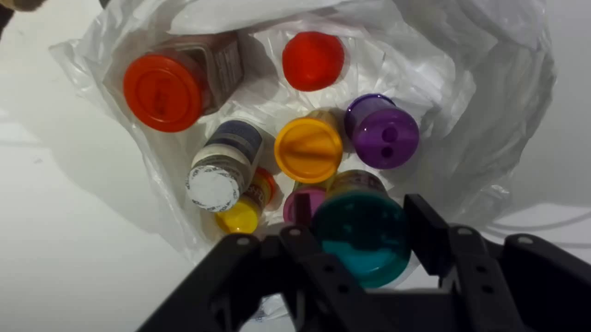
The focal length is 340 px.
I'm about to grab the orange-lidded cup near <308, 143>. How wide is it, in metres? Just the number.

0.050

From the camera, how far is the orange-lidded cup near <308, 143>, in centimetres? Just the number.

24.6

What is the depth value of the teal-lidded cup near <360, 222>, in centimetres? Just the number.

16.3

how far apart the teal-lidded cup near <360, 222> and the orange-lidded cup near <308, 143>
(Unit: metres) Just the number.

0.096

